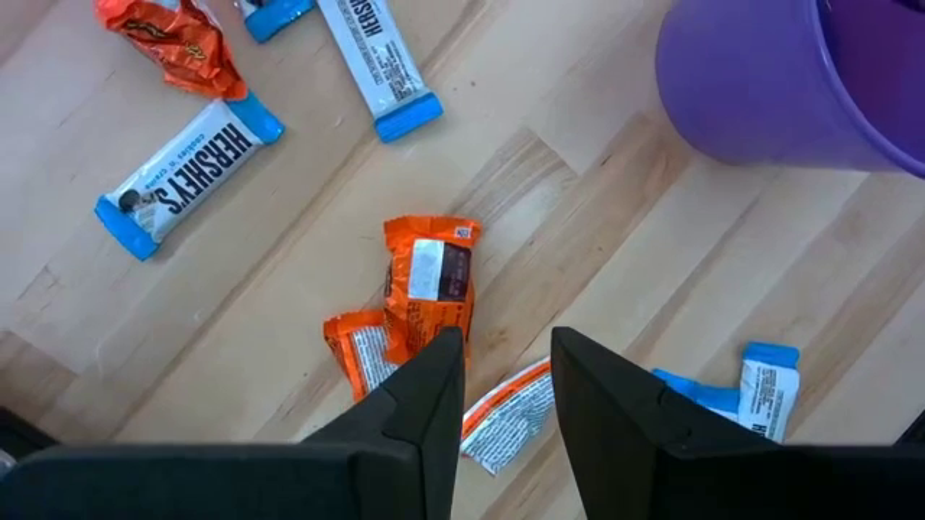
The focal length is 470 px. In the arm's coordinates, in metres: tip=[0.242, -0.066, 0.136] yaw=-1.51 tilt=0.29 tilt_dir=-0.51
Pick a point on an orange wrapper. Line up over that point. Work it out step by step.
Orange wrapper: pixel (428, 240)
Going straight down, the gripper lands at: (448, 277)
Error right in the image ~ -0.009 m
Error up in the image ~ 0.018 m
Image right, in the arm's axes = (cos(yaw), sin(yaw)) = (cos(-1.51), sin(-1.51)) = (0.061, -0.998)
Image up, in the arm's axes = (-sin(yaw), cos(yaw)) = (0.998, 0.061)
Move = error right * image right + error up * image up = -0.009 * (0.061, -0.998) + 0.018 * (0.998, 0.061) = (0.017, 0.010) m
Goal = tip + move = (0.242, -0.066) + (0.017, 0.010) = (0.259, -0.056) m
Length of the move = sqrt(0.017**2 + 0.010**2) = 0.01972 m
Lined up before the move (within 0.02 m)? 0.01972 < 0.02, so yes
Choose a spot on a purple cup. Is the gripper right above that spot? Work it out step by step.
Purple cup: pixel (791, 74)
Going straight down, the gripper lands at: (448, 277)
Error right in the image ~ 0.106 m
Error up in the image ~ 0.077 m
Image right, in the arm's axes = (cos(yaw), sin(yaw)) = (cos(-1.51), sin(-1.51)) = (0.061, -0.998)
Image up, in the arm's axes = (-sin(yaw), cos(yaw)) = (0.998, 0.061)
Move = error right * image right + error up * image up = 0.106 * (0.061, -0.998) + 0.077 * (0.998, 0.061) = (0.083, -0.101) m
Goal = tip + move = (0.242, -0.066) + (0.083, -0.101) = (0.325, -0.167) m
Length of the move = sqrt(0.083**2 + (-0.101)**2) = 0.131 m
Lined up (within 0.02 m)? 0.131 >= 0.02, so no
